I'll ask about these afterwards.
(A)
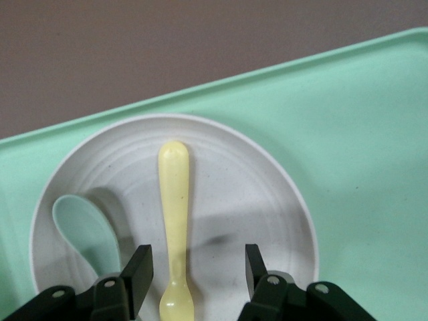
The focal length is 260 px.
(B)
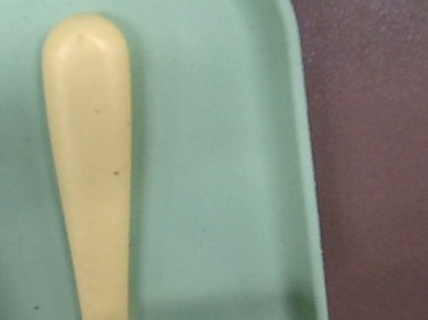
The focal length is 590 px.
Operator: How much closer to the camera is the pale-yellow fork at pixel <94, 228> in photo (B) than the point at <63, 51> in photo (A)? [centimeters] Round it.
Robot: 6 centimetres
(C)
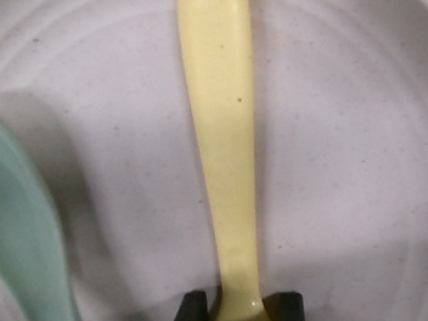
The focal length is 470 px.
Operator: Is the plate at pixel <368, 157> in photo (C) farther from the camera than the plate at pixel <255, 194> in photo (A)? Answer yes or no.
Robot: no
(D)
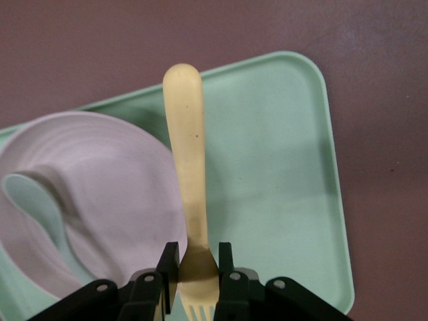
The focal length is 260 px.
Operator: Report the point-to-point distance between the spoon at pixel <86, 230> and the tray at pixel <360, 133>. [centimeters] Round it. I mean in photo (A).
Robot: 21 centimetres
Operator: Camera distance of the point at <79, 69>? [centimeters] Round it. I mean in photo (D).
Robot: 22 centimetres
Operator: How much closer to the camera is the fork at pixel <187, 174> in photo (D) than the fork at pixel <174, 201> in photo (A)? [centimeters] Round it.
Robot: 5 centimetres
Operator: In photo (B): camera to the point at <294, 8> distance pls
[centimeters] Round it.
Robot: 15 centimetres
